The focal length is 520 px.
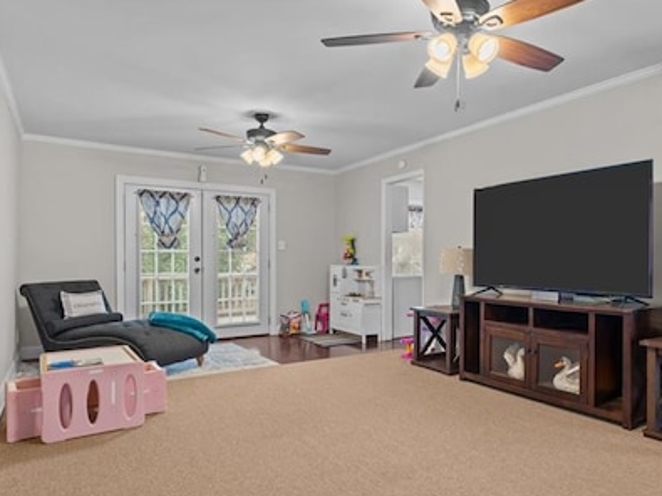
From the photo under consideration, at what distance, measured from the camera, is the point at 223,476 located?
263 cm

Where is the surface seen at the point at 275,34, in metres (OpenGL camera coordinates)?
(-0.32, 1.30, -3.26)

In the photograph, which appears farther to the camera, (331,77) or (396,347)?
(396,347)

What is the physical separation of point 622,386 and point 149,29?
12.4ft

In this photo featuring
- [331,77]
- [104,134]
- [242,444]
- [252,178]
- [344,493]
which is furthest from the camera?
[252,178]

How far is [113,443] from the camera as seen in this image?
3164 mm

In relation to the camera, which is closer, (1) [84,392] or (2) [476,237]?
(1) [84,392]

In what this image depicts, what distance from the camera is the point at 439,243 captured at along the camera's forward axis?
221 inches

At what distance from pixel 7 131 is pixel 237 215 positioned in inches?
119

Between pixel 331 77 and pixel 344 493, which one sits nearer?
pixel 344 493

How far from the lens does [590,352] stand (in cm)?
329

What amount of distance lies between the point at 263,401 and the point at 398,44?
2711 millimetres

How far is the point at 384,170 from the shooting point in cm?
679

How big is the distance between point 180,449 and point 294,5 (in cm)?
254

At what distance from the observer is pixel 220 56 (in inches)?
144

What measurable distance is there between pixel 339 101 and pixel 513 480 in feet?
11.0

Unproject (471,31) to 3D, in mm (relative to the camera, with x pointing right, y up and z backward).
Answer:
(703, 1073, -2508)

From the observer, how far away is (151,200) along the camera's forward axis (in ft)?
22.5

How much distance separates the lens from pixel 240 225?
24.1 feet

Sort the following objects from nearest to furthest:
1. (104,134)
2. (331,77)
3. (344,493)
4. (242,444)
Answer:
(344,493) < (242,444) < (331,77) < (104,134)

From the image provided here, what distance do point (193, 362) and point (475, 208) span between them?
3.22 meters

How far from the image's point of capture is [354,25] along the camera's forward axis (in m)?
3.07

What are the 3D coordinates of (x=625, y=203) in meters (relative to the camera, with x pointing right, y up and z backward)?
(2.01, 0.30, -3.30)
